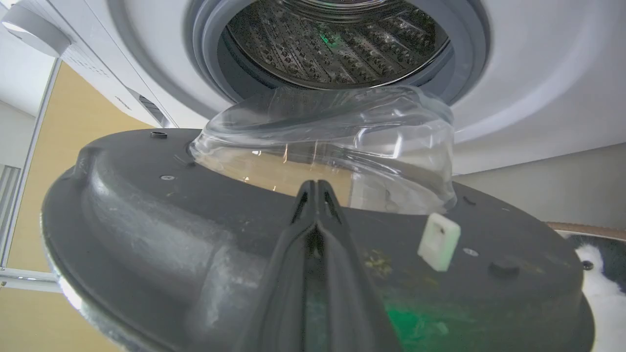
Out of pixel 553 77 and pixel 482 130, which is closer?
pixel 553 77

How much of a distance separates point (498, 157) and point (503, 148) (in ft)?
0.164

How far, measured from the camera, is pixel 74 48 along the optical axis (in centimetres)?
25.2

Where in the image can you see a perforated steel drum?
(332,44)

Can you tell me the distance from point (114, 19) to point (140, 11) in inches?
1.21

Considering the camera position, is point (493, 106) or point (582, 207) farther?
point (582, 207)

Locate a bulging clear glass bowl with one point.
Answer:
(323, 142)

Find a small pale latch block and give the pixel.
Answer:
(438,241)

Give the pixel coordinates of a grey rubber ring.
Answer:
(205, 58)

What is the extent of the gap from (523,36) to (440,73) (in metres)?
0.081

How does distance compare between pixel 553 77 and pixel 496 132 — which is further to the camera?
pixel 496 132

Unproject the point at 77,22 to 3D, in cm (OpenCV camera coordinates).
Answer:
(-22.1, -14.2, 21.1)

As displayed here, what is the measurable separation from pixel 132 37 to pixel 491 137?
468mm

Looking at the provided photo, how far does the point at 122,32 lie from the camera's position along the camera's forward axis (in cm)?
22.4

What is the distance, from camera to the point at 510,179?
20.37 inches

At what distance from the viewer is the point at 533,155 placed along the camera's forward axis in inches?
16.62

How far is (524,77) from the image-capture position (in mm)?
237

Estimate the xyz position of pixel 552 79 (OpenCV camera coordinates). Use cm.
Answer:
(23.5, -9.2, 22.4)

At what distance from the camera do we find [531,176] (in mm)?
476

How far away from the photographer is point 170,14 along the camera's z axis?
20.2 centimetres

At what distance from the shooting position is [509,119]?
0.300 metres
